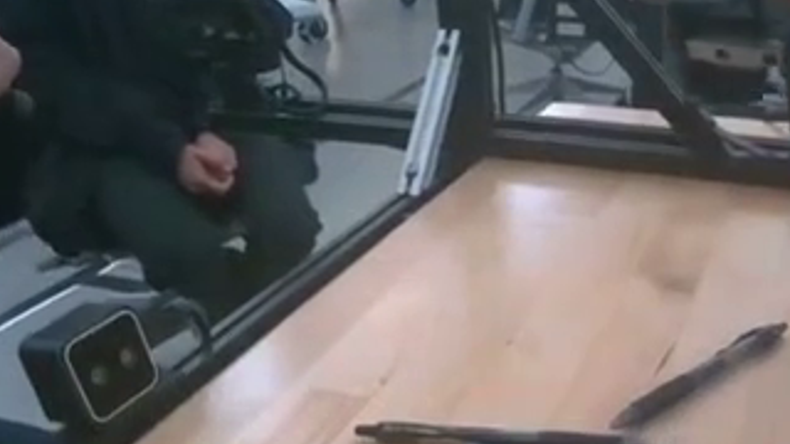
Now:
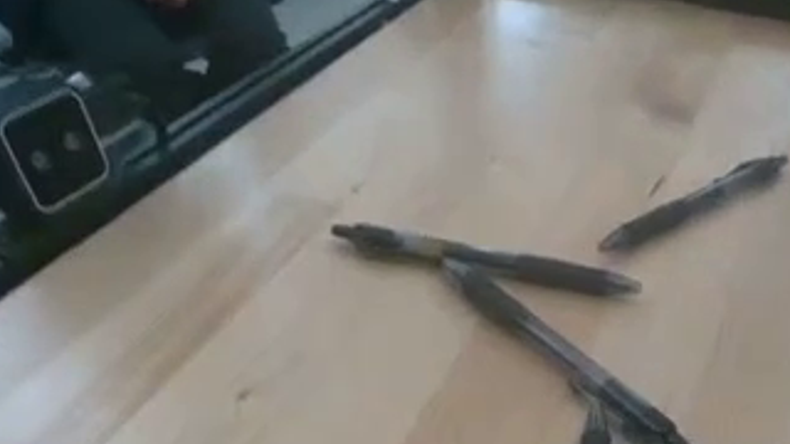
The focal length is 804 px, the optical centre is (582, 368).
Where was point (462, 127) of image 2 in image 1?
[481, 312]
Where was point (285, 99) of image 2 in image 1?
[317, 295]
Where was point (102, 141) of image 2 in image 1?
[153, 351]
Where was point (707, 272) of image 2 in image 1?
[715, 443]
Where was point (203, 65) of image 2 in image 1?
[241, 243]
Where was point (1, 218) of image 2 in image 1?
[60, 428]
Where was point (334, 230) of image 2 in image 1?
[358, 429]
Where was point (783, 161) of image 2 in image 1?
[783, 328]
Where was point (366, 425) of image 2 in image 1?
out of view
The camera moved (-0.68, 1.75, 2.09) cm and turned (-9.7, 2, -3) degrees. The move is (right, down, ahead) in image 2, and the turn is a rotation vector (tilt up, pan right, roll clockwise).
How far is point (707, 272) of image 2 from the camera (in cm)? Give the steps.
In image 1: (715, 443)
Lens distortion: small
Corrected for the turn = (715, 443) rotated by (9.7, -2, 3) degrees = (686, 313)
Parallax in y = 313 - 272 = 41 px
Pixels from centre = 313 - 368 = -55 px
Depth = (focal length * move down - pixels from centre * move ahead) / parallax = (804 * 1.75 - (-55) * 2.09) / 41 = (1407 - (-114.95)) / 41 = 1521.95 / 41 = 37.1 cm
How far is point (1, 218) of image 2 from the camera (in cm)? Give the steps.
In image 1: (60, 428)
Lens distortion: too large to triangulate
Depth: about 35.2 cm
